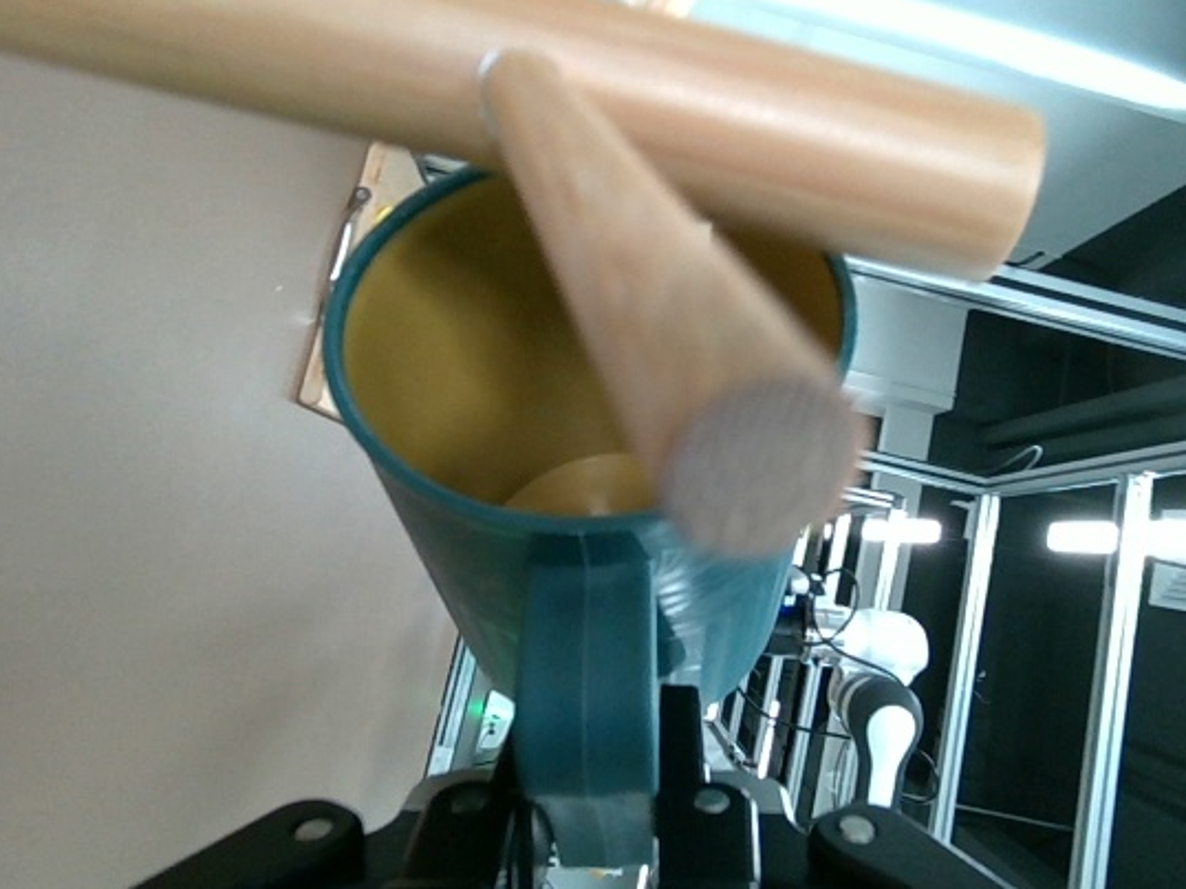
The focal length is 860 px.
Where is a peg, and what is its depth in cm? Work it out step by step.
Location: (660, 343)
Edges: (577, 333), (737, 255)
Span in pixels = sqrt((737 - 577)^2 + (333 - 255)^2) = 178 px
True span ≈ 1.6 cm
Depth = focal length * true span / span in pixels = 860 * 1.6 / 178 = 7.7 cm
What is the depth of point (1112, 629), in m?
1.432
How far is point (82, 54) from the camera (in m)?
0.097
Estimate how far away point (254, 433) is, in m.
0.590
